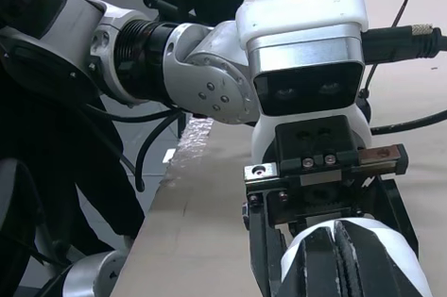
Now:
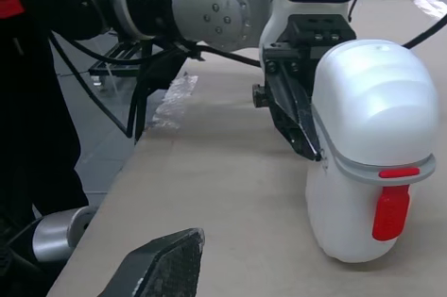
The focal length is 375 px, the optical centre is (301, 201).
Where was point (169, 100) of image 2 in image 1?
[185, 145]
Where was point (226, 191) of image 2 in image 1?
[235, 288]
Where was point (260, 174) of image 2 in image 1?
hidden
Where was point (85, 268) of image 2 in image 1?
out of view
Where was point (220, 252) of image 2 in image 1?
out of view
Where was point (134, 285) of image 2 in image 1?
on the gripper
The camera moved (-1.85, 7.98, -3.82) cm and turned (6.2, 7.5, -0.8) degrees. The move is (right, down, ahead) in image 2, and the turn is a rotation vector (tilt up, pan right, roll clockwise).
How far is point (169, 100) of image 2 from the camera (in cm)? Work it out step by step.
Same point in image 1: (185, 145)
Lens distortion: small
Corrected for the turn = (185, 145) rotated by (-6.2, -7.5, 0.8) degrees = (131, 182)
Disparity in y = 182 - 100 = 82 px
Pixels from centre = 182 - 201 = -19 px
Depth = (focal length * move down - pixels from centre * move ahead) / disparity = (375 * 7.98 - (-19) * (-3.82)) / 82 = (2992.5 - 72.58) / 82 = 2919.92 / 82 = 35.6 cm
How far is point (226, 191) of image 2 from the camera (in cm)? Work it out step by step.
Same point in image 1: (235, 288)
Lens distortion: small
Corrected for the turn = (235, 288) rotated by (-6.2, -7.5, 0.8) degrees = (178, 334)
Disparity in y = 334 - 191 = 143 px
Pixels from centre = 334 - 201 = 133 px
Depth = (focal length * move down - pixels from centre * move ahead) / disparity = (375 * 7.98 - 133 * (-3.82)) / 143 = (2992.5 - (-508.06)) / 143 = 3500.56 / 143 = 24.5 cm
